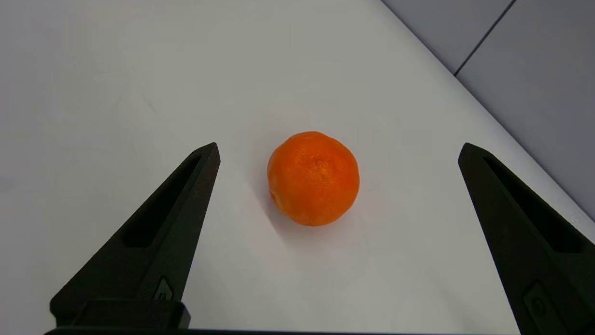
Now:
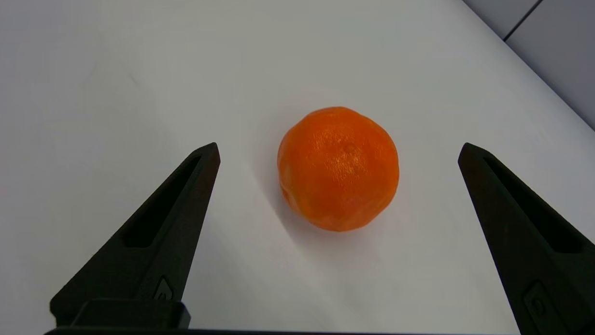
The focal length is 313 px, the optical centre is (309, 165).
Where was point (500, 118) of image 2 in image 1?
[449, 138]
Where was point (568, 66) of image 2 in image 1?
[502, 97]
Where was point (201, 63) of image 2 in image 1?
[205, 93]
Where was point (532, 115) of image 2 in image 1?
[475, 136]
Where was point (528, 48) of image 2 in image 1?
[473, 81]
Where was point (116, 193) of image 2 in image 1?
[138, 197]
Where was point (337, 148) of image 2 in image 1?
[310, 162]
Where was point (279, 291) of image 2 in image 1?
[267, 273]
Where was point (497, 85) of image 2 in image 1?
[448, 111]
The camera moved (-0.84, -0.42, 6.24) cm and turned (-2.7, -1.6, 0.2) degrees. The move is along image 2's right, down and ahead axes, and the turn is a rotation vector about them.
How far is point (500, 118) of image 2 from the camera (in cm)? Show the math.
Match in image 1: (449, 138)
Lens distortion: small
Without the rotation = (449, 138) rotated by (2.7, 1.6, -0.2) degrees = (460, 122)
Disparity in x = 460 - 500 = -40 px
Pixels from centre = 460 - 309 = 151 px
Depth = (focal length * move right - pixels from centre * move ahead) / disparity = (313 * (-0.84) - 151 * 6.24) / (-40) = (-262.92 - 942.24) / (-40) = -1205.16 / (-40) = 30.1 cm
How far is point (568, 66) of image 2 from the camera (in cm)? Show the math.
Match in image 1: (502, 97)
Lens distortion: small
Without the rotation = (502, 97) rotated by (2.7, 1.6, -0.2) degrees = (516, 79)
Disparity in x = 516 - 568 = -52 px
Pixels from centre = 516 - 309 = 207 px
Depth = (focal length * move right - pixels from centre * move ahead) / disparity = (313 * (-0.84) - 207 * 6.24) / (-52) = (-262.92 - 1291.68) / (-52) = -1554.6 / (-52) = 29.9 cm
